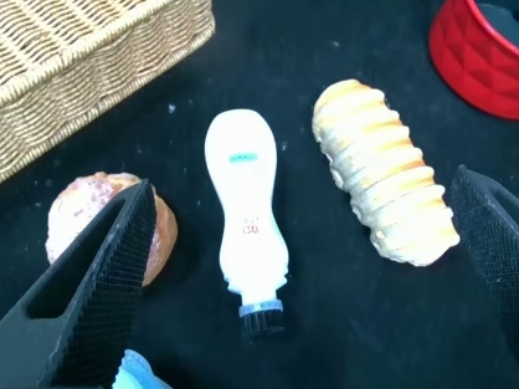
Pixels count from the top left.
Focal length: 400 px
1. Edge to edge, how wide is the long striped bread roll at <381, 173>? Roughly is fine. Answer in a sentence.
My estimate is 6 cm.
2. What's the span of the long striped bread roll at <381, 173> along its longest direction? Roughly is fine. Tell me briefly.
14 cm, roughly.
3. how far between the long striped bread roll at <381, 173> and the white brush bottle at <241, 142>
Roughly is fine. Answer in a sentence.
It comes to 10 cm.
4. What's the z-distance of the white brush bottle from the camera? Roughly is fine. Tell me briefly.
About 27 cm.
